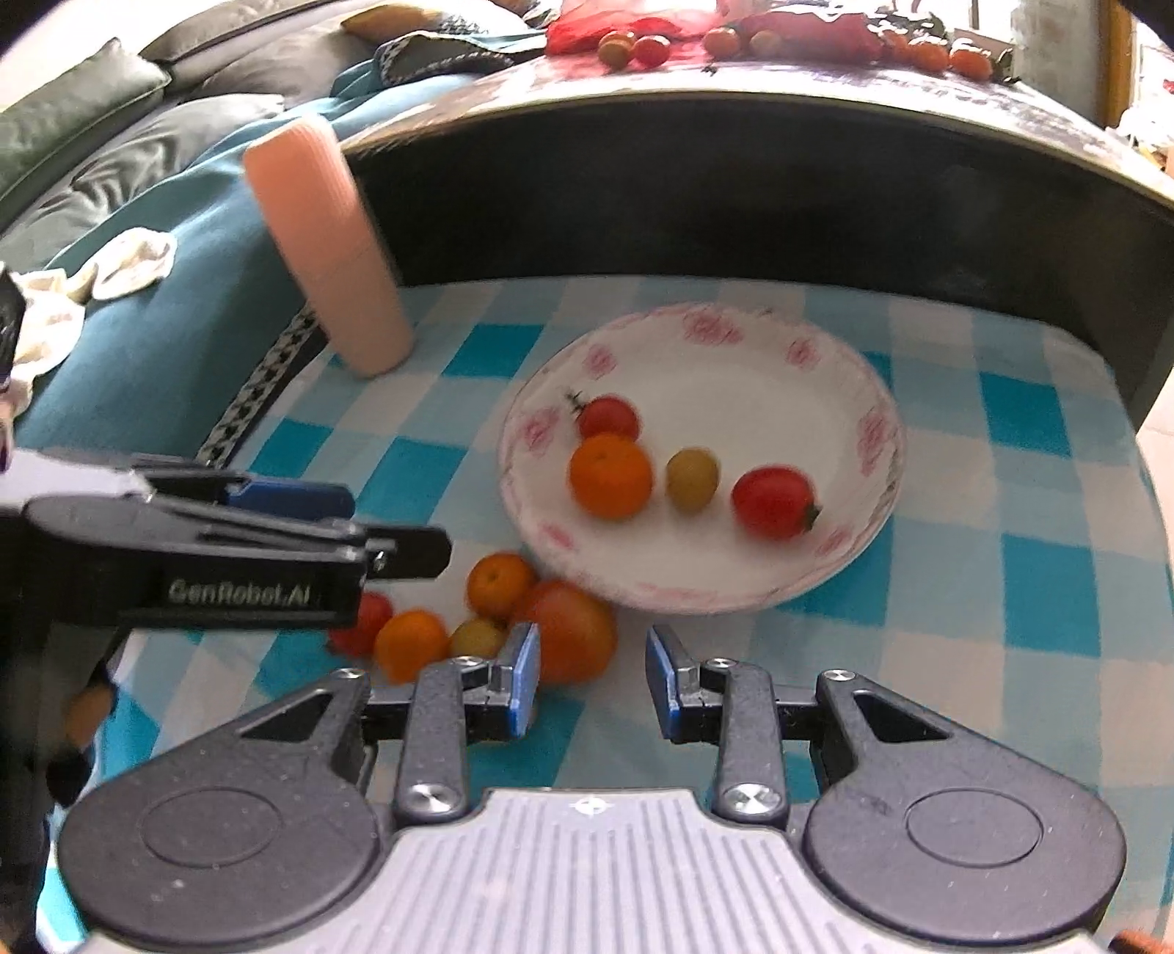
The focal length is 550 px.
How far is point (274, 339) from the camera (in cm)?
34.6
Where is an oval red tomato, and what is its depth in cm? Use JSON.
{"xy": [772, 501], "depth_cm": 20.7}
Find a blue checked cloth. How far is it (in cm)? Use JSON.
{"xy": [1009, 601], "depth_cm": 18.3}
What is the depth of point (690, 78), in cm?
25.0
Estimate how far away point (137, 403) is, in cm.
24.9
